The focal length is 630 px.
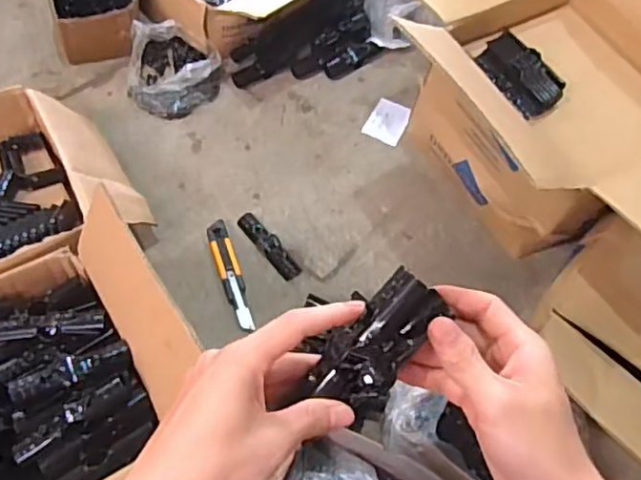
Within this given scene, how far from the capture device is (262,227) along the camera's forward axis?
99.8cm

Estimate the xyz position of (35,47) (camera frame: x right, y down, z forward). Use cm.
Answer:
(-53.7, -36.4, 115.9)

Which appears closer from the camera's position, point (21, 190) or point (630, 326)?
point (630, 326)

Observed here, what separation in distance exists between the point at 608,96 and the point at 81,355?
2.584ft

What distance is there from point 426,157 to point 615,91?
309 mm

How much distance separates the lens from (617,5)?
0.974m

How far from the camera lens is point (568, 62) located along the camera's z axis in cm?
94.1

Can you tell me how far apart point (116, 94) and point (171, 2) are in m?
0.200

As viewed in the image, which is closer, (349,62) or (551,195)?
(551,195)

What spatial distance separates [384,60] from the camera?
1.207 metres

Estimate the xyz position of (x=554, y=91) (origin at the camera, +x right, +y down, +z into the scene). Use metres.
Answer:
(0.335, -0.214, 0.919)

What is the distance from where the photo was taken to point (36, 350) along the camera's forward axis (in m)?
0.747

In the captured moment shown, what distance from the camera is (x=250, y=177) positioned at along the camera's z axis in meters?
1.058

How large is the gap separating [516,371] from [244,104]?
0.852 metres

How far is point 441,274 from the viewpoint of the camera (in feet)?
3.325

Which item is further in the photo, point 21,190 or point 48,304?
point 21,190

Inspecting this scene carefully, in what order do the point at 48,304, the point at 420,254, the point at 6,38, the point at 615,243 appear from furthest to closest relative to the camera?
the point at 6,38 > the point at 420,254 > the point at 615,243 > the point at 48,304

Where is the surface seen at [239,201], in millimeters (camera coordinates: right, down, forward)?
(-132, -63, 1031)

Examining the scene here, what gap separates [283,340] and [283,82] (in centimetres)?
86.5

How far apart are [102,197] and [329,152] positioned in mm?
471

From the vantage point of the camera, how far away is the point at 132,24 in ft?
3.665

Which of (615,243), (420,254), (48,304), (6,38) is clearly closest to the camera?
(48,304)

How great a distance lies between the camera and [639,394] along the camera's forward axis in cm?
74.4
